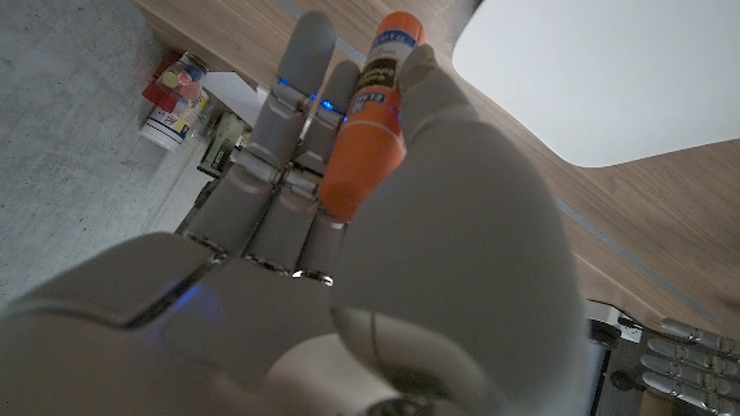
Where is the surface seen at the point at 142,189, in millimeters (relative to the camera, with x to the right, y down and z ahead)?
(-859, -63, 1064)

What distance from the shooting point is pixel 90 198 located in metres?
0.801

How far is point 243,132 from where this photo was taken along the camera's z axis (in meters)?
1.075

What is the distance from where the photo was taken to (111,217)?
95.5 centimetres

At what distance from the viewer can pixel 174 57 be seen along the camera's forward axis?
0.755 meters

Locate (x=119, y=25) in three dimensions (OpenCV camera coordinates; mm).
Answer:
(-533, -359, 601)

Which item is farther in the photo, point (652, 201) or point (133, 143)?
point (133, 143)

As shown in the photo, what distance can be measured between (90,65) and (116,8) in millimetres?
120

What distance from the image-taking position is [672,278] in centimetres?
48.8

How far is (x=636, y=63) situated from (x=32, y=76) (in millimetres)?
829

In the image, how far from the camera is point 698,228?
0.351 meters

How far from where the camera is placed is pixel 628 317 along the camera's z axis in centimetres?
77.4

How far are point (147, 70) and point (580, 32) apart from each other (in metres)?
0.954

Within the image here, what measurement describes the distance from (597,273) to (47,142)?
1174mm

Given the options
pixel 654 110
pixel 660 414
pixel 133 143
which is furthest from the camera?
pixel 660 414

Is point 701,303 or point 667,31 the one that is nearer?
point 667,31

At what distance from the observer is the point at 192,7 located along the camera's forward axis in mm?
426
